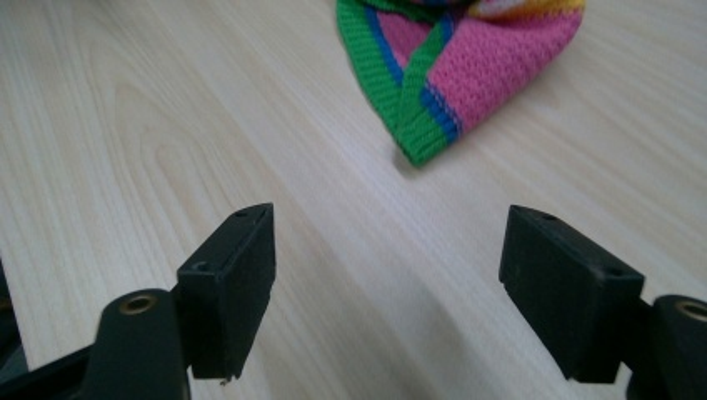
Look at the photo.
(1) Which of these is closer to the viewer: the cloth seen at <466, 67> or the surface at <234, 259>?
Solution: the surface at <234, 259>
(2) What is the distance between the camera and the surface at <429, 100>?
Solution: 153 mm
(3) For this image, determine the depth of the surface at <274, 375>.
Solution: 120 mm
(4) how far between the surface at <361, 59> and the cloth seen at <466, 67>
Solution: 62 mm
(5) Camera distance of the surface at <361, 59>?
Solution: 191 mm
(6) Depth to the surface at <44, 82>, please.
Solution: 192 mm
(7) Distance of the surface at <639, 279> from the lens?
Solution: 61 mm
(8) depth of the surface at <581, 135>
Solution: 167 mm
